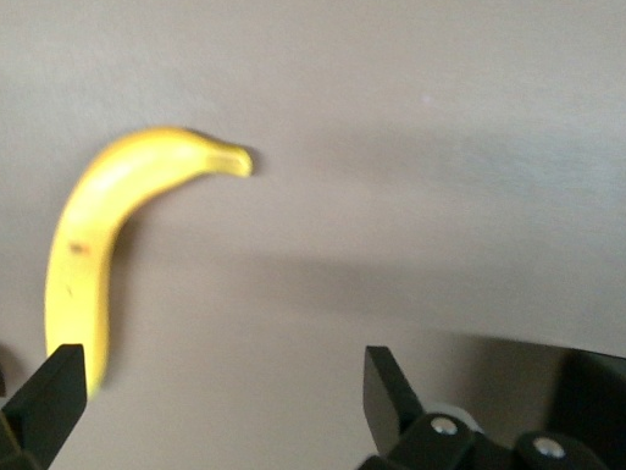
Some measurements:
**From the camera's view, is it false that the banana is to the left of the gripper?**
No.

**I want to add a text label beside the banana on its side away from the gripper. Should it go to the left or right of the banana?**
Left.

